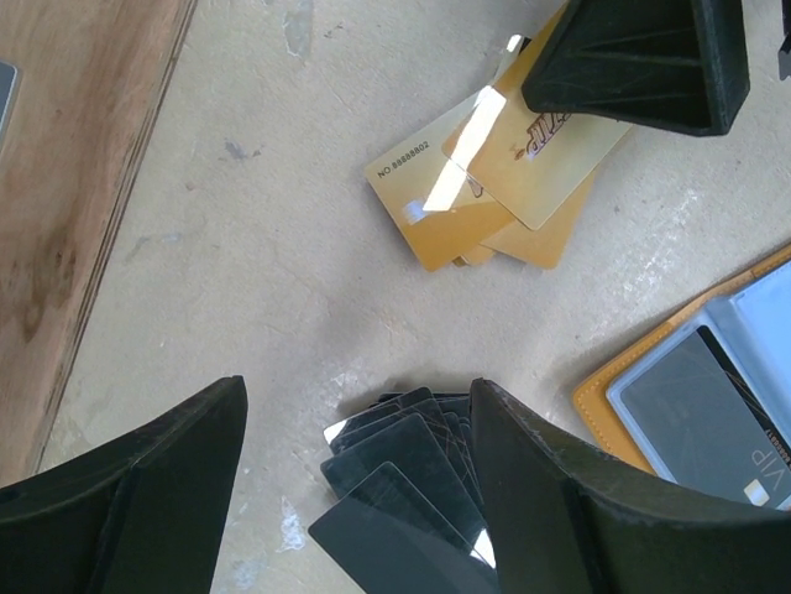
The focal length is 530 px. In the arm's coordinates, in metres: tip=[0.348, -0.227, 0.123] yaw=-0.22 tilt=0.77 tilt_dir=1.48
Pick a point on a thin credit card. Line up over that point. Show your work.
Thin credit card: at (708, 432)
Going straight down, the gripper lands at: (391, 334)
Offset right in the image ~ 0.142 m
Offset up in the image ~ -0.038 m
Image right, in the arm's axes = (cos(yaw), sin(yaw)) = (cos(-0.22), sin(-0.22)) = (0.976, -0.218)
Image up, in the arm's axes = (-sin(yaw), cos(yaw)) = (0.218, 0.976)
Move = offset right * image right + offset up * image up = 0.142 * (0.976, -0.218) + (-0.038) * (0.218, 0.976) = (0.130, -0.068) m
Goal = tip + move = (0.348, -0.227) + (0.130, -0.068) = (0.478, -0.295) m
Distance to move = sqrt(0.130**2 + (-0.068)**2) = 0.147 m
Lined up already (within 0.02 m)? 0.147 >= 0.02, so no
